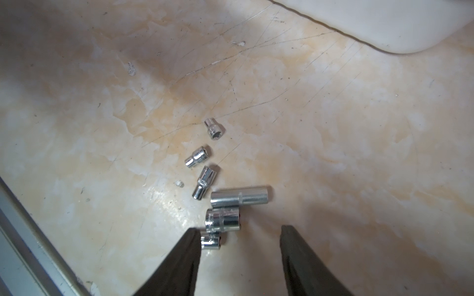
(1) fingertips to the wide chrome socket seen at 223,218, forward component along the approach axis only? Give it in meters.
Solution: 0.027 m
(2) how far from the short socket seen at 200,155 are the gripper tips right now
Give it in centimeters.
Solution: 7.2 cm
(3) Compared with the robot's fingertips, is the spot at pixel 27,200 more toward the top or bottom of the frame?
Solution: top
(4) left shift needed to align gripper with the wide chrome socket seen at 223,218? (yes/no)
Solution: yes
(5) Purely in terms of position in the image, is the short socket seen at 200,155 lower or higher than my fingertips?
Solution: higher
